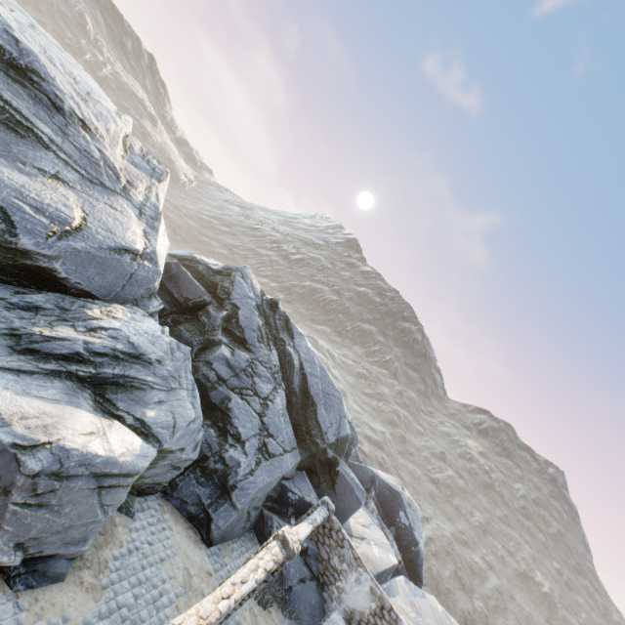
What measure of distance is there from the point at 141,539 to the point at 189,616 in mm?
5205

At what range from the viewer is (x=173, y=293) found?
15594mm

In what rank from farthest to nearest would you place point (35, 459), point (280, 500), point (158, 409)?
point (280, 500), point (158, 409), point (35, 459)

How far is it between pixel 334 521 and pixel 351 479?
2988 mm

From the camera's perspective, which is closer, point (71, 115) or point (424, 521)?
point (71, 115)

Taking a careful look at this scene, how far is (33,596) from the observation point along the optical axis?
5.88 meters

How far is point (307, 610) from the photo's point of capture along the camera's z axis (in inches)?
477

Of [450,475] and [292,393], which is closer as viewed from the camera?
[292,393]

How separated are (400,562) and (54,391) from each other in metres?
20.1

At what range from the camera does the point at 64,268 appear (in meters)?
8.41

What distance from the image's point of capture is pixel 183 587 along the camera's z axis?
870 centimetres

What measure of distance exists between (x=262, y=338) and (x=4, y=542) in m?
11.5

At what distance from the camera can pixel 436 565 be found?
113 ft

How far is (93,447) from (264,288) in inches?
2826

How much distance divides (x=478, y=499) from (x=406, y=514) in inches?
2082

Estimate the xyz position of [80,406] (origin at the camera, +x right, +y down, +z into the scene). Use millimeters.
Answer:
(-5326, 2164, 7176)

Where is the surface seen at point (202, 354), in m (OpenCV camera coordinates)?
(-4.89, 1.85, 13.92)

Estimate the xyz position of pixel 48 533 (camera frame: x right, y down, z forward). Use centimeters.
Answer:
(-503, 421, 595)

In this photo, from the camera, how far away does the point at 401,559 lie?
1989cm

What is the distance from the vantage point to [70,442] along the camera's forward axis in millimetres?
6219

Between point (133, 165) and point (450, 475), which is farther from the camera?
point (450, 475)

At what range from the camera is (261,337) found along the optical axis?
1625 centimetres

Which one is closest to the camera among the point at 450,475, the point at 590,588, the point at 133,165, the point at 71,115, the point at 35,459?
the point at 35,459
